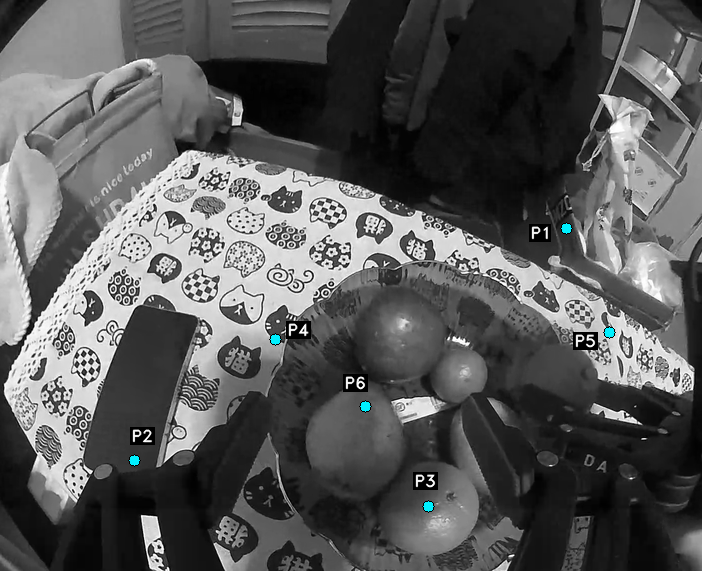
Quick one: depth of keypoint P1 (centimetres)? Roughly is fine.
44
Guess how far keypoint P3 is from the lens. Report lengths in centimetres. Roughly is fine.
14
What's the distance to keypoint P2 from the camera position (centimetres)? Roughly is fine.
16
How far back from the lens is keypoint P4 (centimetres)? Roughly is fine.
26
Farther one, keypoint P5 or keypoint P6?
keypoint P5
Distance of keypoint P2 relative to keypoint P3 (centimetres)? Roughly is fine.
21
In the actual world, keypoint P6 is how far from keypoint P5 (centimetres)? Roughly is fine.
30
